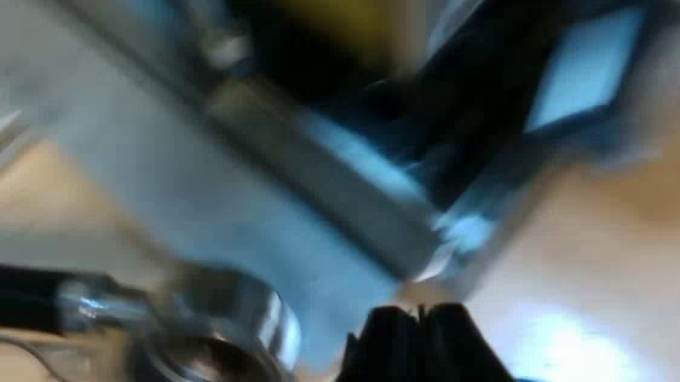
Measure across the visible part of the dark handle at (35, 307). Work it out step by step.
True span ≈ 2.2 cm
Edges: (33, 329), (39, 269)
Span in pixels = √((39 − 33)² + (329 − 269)²) = 60 px
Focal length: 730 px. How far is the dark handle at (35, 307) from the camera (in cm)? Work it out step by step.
Depth = focal length × true span / span in pixels = 730 × 2.2 / 60 = 26.8 cm
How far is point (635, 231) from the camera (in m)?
0.36
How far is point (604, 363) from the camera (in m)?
0.34
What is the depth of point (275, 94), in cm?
31.4
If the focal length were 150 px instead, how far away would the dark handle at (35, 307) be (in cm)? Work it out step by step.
Depth = focal length × true span / span in pixels = 150 × 2.2 / 60 = 5.5 cm
